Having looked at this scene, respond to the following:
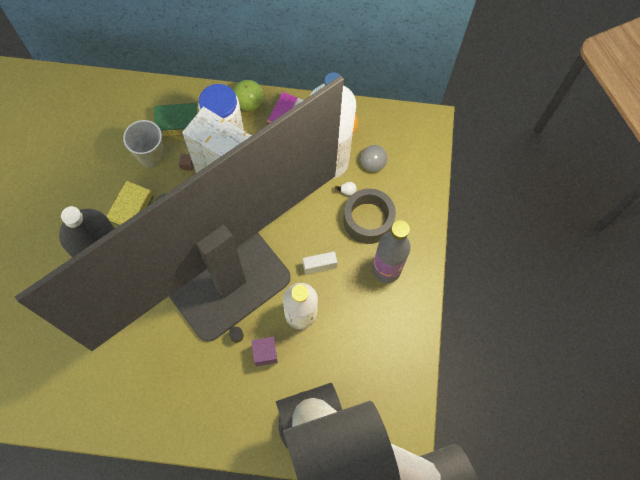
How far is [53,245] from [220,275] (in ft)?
1.324

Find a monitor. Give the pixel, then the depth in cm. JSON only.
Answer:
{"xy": [199, 236], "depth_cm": 113.6}

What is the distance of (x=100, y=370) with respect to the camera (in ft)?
4.435

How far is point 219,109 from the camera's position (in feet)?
4.516

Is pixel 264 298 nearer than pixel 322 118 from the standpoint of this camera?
No

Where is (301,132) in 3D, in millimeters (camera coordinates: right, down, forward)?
(-28, -165, 1080)

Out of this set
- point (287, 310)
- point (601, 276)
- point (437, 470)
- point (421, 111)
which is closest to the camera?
point (437, 470)

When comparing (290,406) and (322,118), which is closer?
(322,118)

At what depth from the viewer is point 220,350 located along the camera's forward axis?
1369 millimetres

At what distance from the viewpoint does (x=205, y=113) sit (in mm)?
1329

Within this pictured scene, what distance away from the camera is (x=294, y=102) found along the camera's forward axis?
5.010 feet

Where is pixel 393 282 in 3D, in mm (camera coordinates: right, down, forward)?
(148, 86, 1421)

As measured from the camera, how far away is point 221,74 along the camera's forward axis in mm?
1889

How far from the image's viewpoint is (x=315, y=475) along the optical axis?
2.313 feet

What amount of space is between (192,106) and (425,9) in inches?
21.72

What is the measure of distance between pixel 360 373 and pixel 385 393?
0.198ft

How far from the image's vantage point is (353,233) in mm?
1425

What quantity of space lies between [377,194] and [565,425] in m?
1.035
